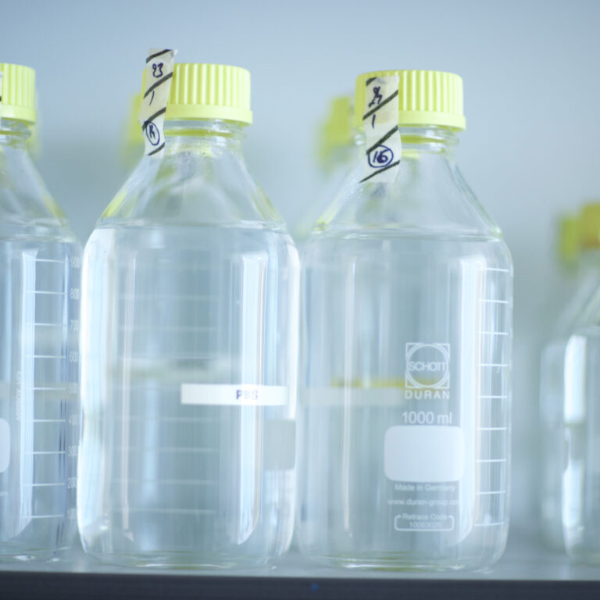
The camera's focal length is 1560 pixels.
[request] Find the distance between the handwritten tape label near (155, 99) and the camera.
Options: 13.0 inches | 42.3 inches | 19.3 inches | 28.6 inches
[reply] 28.6 inches
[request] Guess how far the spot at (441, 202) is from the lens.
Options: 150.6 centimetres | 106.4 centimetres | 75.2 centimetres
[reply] 75.2 centimetres
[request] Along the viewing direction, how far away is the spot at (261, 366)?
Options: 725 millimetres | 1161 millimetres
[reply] 725 millimetres
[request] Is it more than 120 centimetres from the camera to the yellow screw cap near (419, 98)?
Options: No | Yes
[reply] No
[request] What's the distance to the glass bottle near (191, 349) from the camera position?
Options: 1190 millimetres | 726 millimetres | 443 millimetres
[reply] 726 millimetres
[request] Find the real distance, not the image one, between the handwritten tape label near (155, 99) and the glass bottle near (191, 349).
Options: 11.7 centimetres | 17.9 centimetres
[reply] 11.7 centimetres
